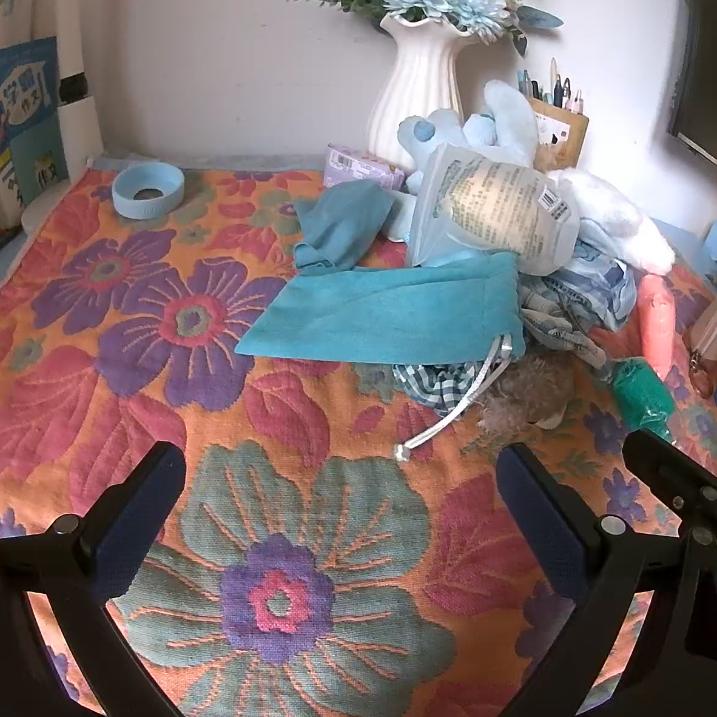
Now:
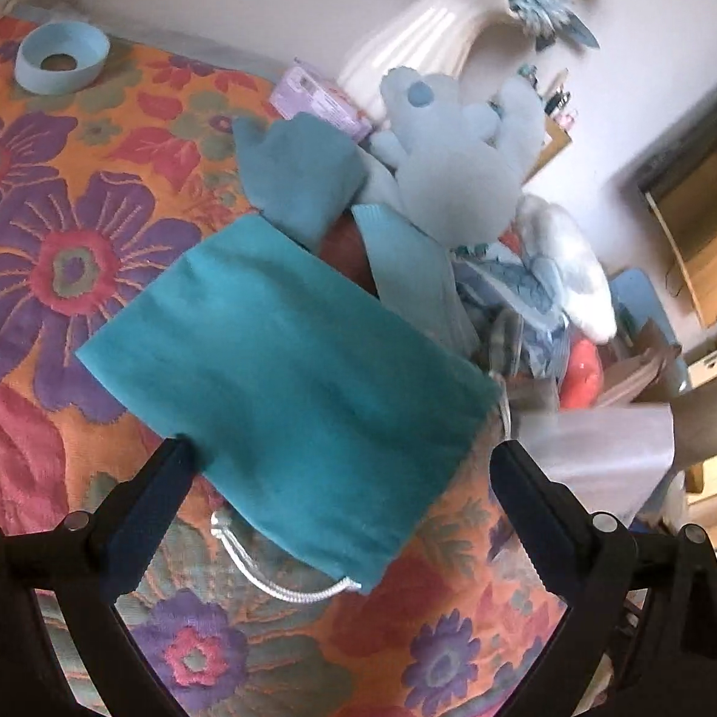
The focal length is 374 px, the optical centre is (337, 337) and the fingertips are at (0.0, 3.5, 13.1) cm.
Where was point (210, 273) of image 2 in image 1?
[299, 304]
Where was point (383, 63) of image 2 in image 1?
[394, 120]
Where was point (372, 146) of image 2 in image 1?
[409, 187]
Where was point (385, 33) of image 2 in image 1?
[386, 96]
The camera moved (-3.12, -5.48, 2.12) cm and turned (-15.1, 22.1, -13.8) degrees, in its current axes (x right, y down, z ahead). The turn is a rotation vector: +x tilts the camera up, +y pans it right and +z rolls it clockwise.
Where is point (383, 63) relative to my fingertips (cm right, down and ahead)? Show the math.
Same point in image 1: (394, 120)
Lens distortion: too large to triangulate
Depth ≈ 20.8 cm
Right of the camera ≈ 3.2 cm
Down from the camera ≈ -19.1 cm
From the fingertips = (right, down, depth) - fingertips = (3.2, -19.1, 20.8) - (0.0, 3.5, 13.1) = (3.2, -22.6, 7.7) cm
Between the fingers? no
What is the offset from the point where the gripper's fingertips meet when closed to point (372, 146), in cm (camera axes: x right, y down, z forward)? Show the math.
Same point in image 1: (409, 187)
Lens distortion: too large to triangulate
Depth ≈ 21.4 cm
Right of the camera ≈ 2.2 cm
Down from the camera ≈ -12.1 cm
From the fingertips = (right, down, depth) - fingertips = (2.2, -12.1, 21.4) - (0.0, 3.5, 13.1) = (2.2, -15.6, 8.3) cm
Between the fingers? no
